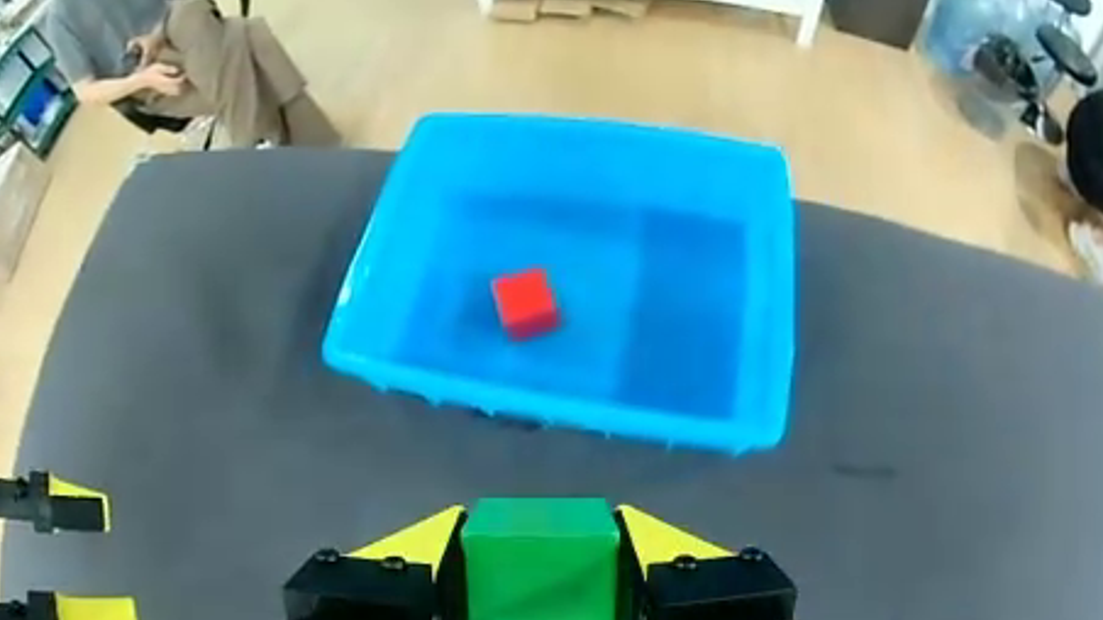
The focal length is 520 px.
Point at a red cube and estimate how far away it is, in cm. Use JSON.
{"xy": [525, 303], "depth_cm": 28.7}
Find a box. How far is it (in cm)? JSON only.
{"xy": [413, 267], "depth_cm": 31.7}
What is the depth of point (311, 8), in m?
1.771
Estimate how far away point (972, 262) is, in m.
0.300
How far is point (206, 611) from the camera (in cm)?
25.7
